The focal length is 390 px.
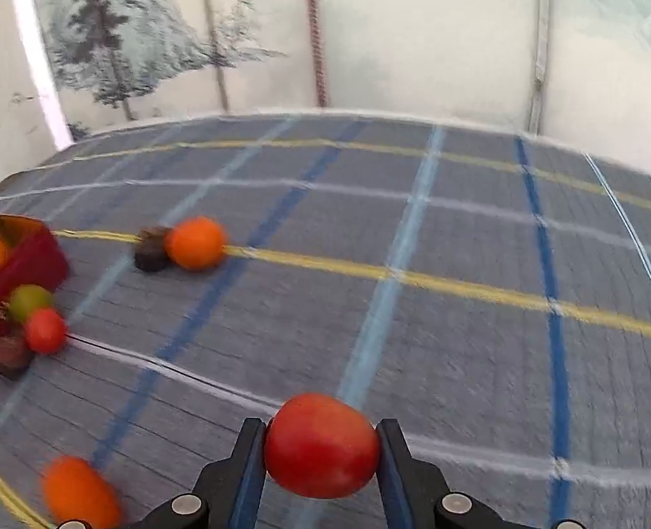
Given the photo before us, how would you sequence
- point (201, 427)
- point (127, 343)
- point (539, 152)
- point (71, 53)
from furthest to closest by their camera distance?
point (71, 53)
point (539, 152)
point (127, 343)
point (201, 427)

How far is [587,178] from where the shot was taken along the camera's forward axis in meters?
0.367

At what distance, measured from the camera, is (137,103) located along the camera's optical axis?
1.353 metres

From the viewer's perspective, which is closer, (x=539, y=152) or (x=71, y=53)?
(x=539, y=152)

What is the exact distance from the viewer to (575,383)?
0.168m

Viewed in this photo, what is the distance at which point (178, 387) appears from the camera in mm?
187

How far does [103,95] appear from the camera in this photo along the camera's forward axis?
137.4 cm

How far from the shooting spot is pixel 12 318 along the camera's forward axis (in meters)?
0.234

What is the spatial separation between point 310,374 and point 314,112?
0.473m

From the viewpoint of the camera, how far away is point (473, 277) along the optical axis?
0.240 metres

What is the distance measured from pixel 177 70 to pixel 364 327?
1.359m

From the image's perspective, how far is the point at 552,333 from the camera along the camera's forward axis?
197 mm

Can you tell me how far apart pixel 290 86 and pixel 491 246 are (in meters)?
0.877

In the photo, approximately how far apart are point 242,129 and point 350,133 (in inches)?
6.37

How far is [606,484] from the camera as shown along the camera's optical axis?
0.400ft

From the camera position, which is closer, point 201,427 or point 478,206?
point 201,427

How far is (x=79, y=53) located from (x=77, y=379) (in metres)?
1.717

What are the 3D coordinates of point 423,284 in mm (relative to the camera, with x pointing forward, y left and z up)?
(238, -61, -11)

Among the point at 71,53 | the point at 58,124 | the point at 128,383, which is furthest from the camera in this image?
the point at 58,124

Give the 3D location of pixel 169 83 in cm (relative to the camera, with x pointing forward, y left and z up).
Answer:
(125.4, 56.0, 68.9)

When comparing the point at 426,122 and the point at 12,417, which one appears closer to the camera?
the point at 12,417

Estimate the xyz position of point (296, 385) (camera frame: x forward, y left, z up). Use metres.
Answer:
(0.184, 0.014, -0.059)

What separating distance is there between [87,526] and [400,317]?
187 millimetres
